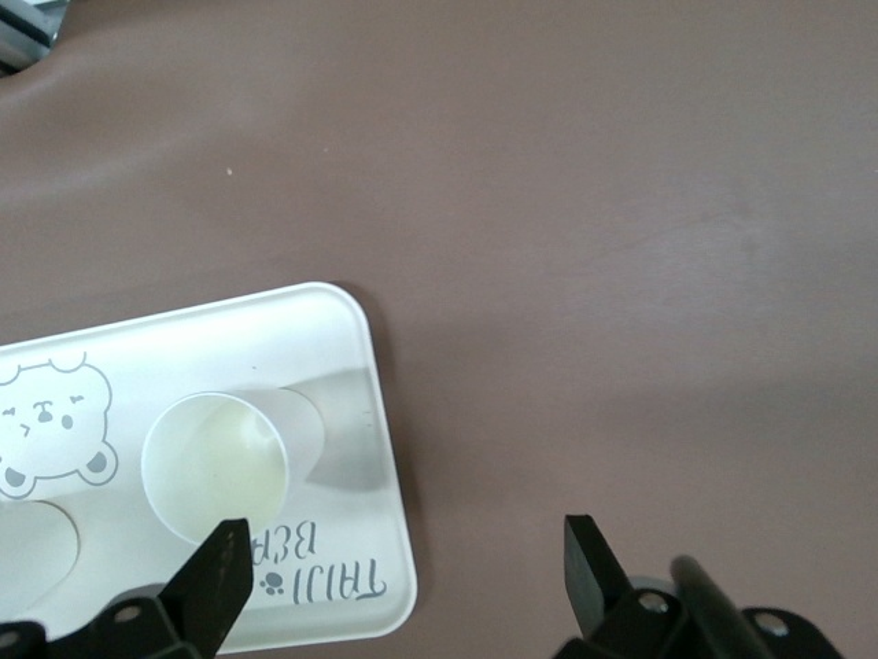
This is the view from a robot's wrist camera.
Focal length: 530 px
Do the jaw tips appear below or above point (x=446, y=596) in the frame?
Above
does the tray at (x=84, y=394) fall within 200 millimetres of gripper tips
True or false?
False
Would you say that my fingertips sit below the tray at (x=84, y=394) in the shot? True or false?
True
